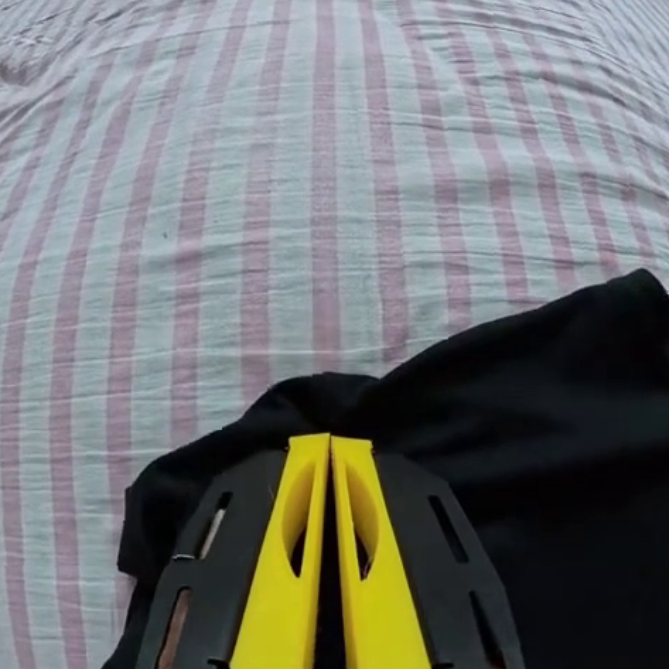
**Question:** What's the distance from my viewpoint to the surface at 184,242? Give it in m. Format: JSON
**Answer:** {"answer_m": 0.233}

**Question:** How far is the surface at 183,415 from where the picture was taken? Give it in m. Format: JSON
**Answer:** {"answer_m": 0.200}

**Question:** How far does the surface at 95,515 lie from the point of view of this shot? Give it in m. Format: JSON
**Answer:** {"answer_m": 0.179}

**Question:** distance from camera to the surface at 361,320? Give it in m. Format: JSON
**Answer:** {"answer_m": 0.222}

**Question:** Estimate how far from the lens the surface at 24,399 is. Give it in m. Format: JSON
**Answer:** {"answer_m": 0.198}

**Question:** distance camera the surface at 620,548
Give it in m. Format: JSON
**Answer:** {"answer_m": 0.175}

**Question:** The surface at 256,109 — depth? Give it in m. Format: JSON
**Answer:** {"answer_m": 0.274}

